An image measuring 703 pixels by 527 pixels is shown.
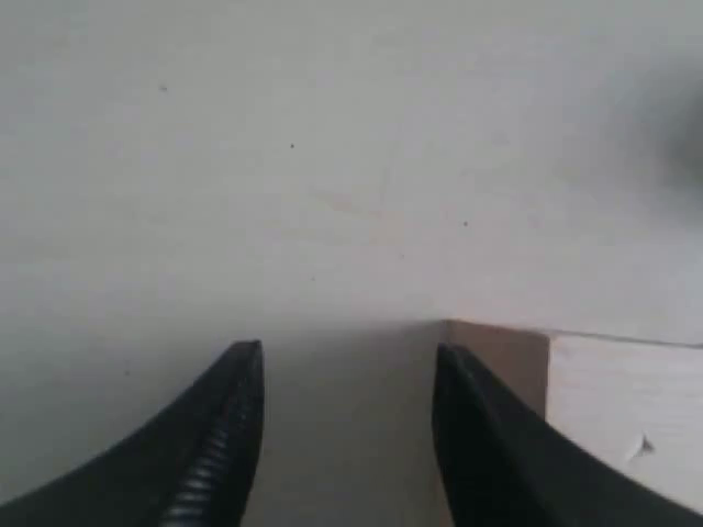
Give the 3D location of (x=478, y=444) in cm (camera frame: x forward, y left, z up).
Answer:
(8.9, -2.1, -3.4)

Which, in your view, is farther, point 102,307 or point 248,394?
point 102,307

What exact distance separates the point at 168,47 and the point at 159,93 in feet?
0.059

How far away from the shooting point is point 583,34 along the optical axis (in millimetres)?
220

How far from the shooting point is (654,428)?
0.393 ft

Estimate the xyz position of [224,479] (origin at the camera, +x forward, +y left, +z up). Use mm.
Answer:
(88, 20, -39)

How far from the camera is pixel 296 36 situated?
0.207 m

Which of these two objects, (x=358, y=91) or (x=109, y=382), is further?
(x=358, y=91)

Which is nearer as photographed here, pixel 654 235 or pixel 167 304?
pixel 167 304

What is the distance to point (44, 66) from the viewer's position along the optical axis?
19.5cm

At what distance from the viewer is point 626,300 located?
20.8cm

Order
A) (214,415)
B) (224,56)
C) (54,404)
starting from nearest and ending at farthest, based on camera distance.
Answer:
1. (214,415)
2. (54,404)
3. (224,56)

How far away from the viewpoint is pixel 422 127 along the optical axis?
0.208 metres

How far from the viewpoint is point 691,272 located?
8.35 inches

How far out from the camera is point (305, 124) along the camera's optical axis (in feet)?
0.666

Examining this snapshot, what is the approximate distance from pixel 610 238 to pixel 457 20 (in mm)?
104

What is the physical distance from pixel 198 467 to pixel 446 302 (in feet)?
0.459

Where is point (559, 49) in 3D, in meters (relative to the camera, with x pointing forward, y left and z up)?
(0.218, -0.084, 0.075)

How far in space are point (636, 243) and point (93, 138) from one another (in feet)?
0.676

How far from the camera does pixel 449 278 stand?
0.202m

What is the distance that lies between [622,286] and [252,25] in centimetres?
17.2

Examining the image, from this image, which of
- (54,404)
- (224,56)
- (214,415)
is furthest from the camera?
(224,56)
